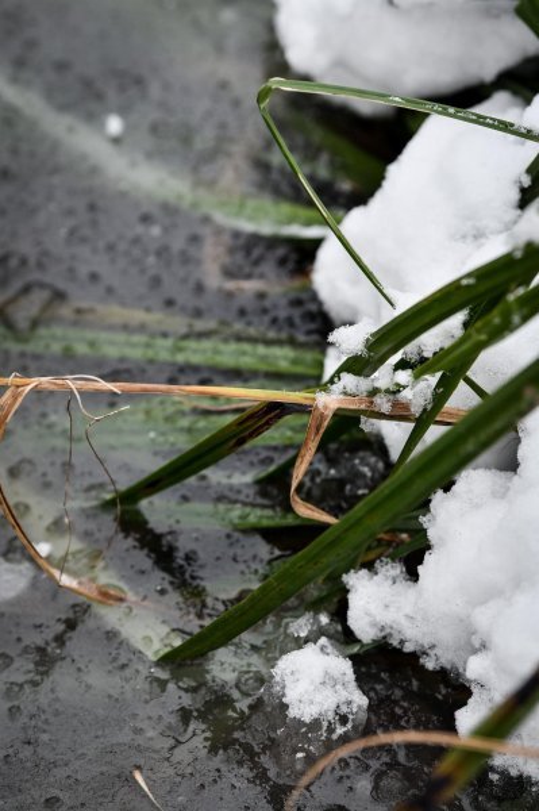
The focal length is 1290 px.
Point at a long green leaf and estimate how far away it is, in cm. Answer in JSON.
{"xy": [207, 452], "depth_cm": 66.6}
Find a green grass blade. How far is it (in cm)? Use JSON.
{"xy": [311, 191], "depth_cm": 62.6}
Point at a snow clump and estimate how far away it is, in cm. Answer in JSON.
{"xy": [319, 687], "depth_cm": 63.7}
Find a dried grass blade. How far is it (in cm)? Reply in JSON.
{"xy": [307, 457], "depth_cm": 62.8}
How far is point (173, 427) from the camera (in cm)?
75.7
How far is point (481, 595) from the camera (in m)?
0.615
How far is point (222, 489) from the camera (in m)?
0.737
